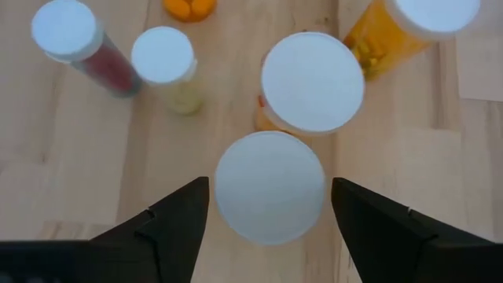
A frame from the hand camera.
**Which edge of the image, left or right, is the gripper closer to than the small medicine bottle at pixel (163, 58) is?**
right

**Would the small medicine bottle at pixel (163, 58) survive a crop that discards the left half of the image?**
no

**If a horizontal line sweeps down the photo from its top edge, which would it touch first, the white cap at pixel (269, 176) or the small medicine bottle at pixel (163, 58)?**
the small medicine bottle

